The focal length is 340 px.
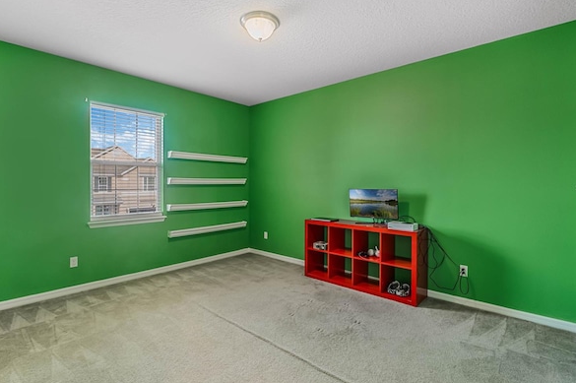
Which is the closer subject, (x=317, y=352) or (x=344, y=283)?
(x=317, y=352)

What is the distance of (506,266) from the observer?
10.2 feet

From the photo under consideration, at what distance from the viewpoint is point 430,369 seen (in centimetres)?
232

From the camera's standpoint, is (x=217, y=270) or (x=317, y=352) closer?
(x=317, y=352)

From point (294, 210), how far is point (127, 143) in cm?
238

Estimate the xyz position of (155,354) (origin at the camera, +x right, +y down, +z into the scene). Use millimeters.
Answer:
(-976, 1201, 2527)

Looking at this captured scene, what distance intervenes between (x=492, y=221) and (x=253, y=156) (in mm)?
3563

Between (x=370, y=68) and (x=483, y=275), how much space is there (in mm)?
2489

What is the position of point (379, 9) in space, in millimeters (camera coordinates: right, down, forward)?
(722, -1435, 2634)

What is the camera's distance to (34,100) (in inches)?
136

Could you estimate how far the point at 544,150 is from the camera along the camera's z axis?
289cm

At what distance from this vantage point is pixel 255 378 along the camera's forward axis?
226 cm

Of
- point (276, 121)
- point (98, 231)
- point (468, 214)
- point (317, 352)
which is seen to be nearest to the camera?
point (317, 352)

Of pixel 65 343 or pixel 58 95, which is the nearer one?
pixel 65 343

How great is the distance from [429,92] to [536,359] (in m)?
2.54

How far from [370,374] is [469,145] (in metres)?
2.33

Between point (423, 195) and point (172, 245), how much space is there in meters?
3.24

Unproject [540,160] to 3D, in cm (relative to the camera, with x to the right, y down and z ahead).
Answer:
(221, -27, 291)

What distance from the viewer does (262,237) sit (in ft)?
17.9

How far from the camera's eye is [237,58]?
358cm

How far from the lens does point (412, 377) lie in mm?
2249

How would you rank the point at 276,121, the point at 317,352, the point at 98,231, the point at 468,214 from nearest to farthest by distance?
the point at 317,352 → the point at 468,214 → the point at 98,231 → the point at 276,121

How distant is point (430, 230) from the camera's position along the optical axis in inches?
141
